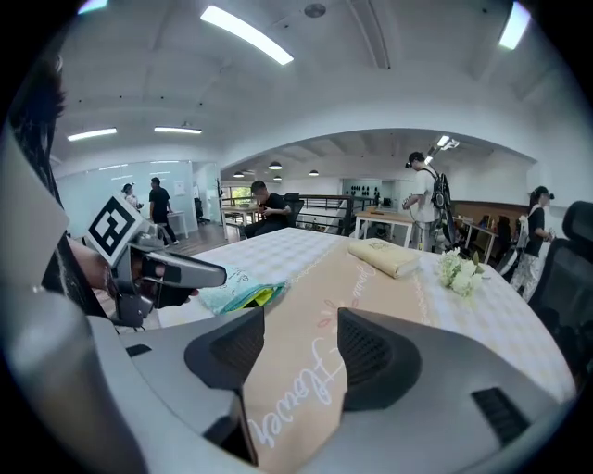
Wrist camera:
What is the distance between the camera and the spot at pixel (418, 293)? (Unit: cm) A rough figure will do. Maybe 28 centimeters.
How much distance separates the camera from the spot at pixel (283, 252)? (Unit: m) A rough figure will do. Close to 0.56 meters.
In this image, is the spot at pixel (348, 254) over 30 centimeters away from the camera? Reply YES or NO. YES
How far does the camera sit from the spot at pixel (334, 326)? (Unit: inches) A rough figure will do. Estimated at 9 inches.
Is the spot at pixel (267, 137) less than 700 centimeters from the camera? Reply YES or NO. YES
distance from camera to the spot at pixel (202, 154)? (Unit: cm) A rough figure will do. Close to 362 centimeters.
